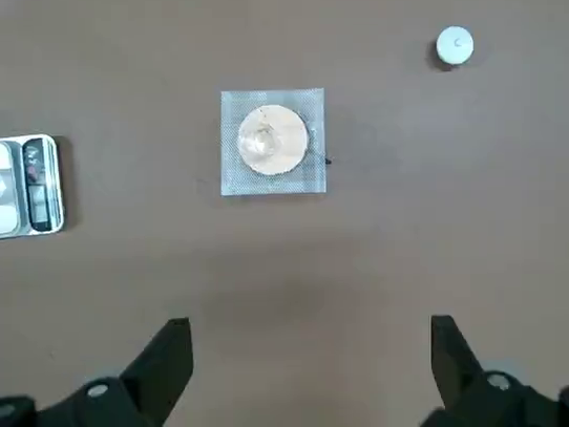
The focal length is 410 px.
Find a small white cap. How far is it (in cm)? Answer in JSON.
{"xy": [456, 41], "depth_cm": 57.8}
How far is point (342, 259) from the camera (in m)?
0.616
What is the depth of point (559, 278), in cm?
60.7
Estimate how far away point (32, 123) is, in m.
0.627
